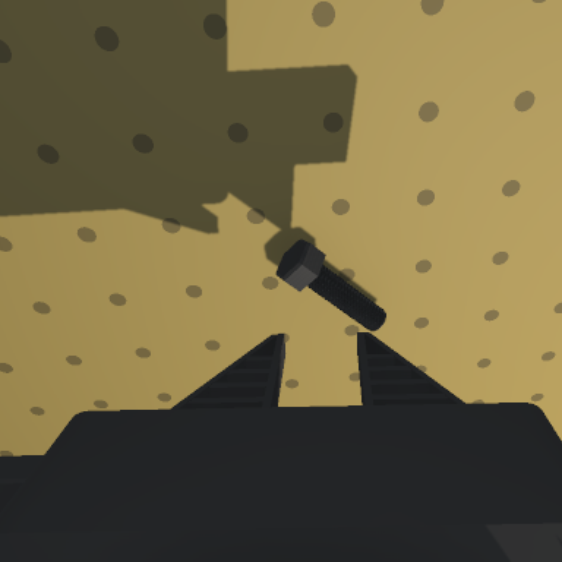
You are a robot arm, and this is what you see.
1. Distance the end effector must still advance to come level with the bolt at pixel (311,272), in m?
0.030
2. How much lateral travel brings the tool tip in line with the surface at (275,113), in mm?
13 to the left
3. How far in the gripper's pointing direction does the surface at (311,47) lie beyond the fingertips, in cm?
2.9
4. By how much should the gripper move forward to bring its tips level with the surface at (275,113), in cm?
3.3
